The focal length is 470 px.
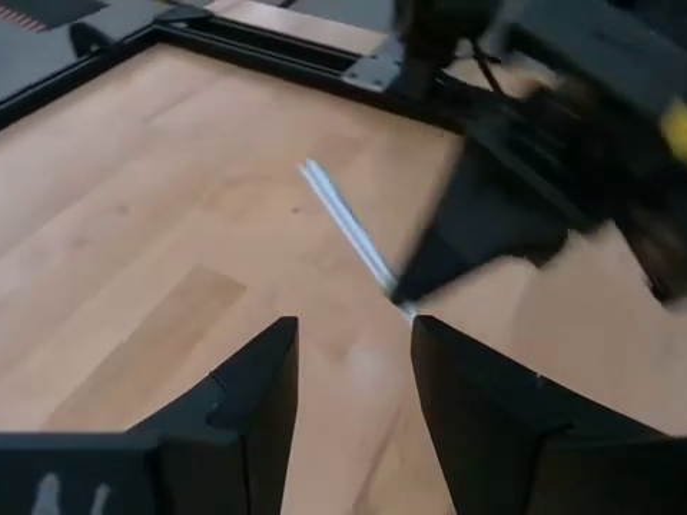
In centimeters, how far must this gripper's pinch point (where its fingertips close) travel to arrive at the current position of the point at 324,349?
21.9

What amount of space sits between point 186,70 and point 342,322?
42.3cm

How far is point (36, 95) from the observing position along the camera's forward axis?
0.501 m

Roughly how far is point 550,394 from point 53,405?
1.017 ft

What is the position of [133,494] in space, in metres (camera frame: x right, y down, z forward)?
(-0.016, 0.019, 0.035)

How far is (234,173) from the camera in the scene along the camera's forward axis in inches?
17.62

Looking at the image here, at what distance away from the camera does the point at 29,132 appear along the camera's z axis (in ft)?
1.559

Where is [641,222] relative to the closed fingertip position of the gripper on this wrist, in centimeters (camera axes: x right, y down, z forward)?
(12.0, -3.5, 8.9)

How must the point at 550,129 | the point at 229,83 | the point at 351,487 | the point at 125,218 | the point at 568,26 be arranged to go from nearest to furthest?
the point at 568,26
the point at 550,129
the point at 351,487
the point at 125,218
the point at 229,83

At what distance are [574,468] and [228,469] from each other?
3.9 cm

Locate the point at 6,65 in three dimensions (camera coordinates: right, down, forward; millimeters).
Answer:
(-1798, -1028, 2340)

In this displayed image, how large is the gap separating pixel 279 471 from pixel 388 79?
1.702 feet

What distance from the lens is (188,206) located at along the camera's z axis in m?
0.412

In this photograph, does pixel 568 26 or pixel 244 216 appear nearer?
pixel 568 26

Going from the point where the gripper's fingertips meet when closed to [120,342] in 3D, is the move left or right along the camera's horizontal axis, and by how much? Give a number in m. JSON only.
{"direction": "left", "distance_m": 0.159}

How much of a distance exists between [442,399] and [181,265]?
0.316 m

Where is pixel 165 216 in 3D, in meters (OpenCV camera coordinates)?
(-0.158, -0.036, 0.401)

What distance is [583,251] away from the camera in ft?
1.338

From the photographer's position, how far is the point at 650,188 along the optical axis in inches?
7.32

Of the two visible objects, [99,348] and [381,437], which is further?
[99,348]

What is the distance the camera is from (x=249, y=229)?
398 millimetres

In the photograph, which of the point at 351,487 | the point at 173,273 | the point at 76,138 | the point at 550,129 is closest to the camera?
the point at 550,129

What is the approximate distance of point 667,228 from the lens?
18.7cm

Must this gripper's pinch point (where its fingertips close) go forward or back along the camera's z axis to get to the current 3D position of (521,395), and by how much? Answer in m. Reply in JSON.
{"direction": "back", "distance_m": 0.040}

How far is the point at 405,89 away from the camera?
1.710 ft

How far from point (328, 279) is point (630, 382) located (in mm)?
221

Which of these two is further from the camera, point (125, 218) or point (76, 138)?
point (76, 138)
